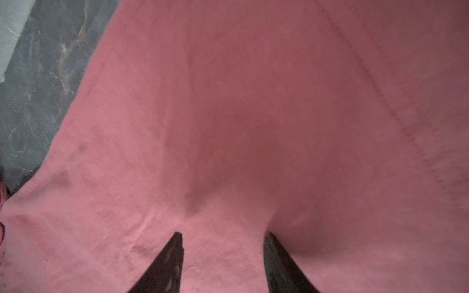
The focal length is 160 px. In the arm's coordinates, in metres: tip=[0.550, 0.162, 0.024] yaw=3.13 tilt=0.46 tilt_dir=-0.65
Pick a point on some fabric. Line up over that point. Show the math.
Fabric: pixel (253, 117)
Where the gripper would land: (228, 228)
Error right in the image ≈ 0.014 m
Error up in the image ≈ 0.065 m
Image right, in the arm's axes = (cos(yaw), sin(yaw)) = (cos(3.13), sin(3.13)) = (-1.000, 0.012)
Image up, in the arm's axes = (-sin(yaw), cos(yaw)) = (-0.012, -1.000)
Move = error right × image right + error up × image up = 0.014 × (-1.000, 0.012) + 0.065 × (-0.012, -1.000) = (-0.015, -0.065) m
Goal = tip + move = (0.550, 0.162) + (-0.015, -0.065) = (0.535, 0.097) m
Distance to move = √((-0.015)² + (-0.065)²) = 0.067 m
Lined up before the move (within 0.02 m)? 0.067 ≥ 0.02, so no
